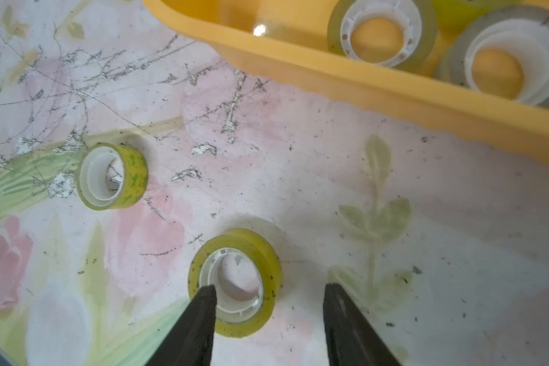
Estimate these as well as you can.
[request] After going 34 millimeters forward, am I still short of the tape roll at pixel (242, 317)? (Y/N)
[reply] N
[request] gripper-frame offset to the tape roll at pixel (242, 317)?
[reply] left 13 millimeters, down 35 millimeters, forward 16 millimeters
